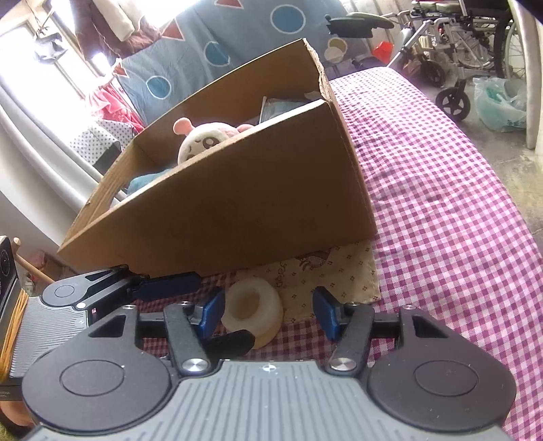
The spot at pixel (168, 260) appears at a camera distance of twenty-three centimetres.
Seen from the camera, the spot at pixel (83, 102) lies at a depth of one hundred sixty-six centimetres.
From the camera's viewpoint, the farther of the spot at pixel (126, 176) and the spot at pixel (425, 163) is the spot at pixel (126, 176).
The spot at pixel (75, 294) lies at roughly fourteen centimetres from the camera.
